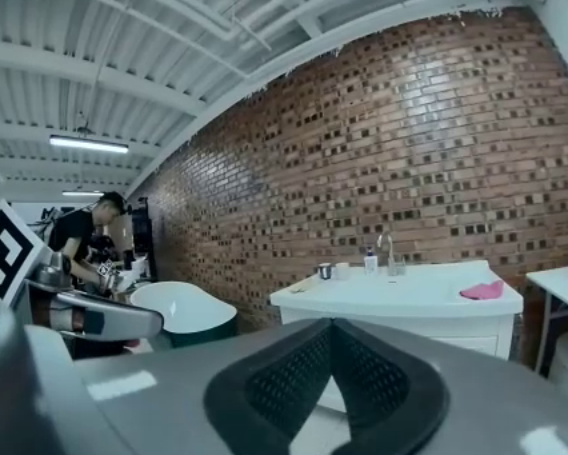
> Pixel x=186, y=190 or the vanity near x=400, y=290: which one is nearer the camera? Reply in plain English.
The vanity near x=400, y=290.
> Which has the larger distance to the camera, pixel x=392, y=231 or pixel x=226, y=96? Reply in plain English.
It would be pixel x=226, y=96.
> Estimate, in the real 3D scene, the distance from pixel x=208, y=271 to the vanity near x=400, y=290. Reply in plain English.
199 centimeters or so.
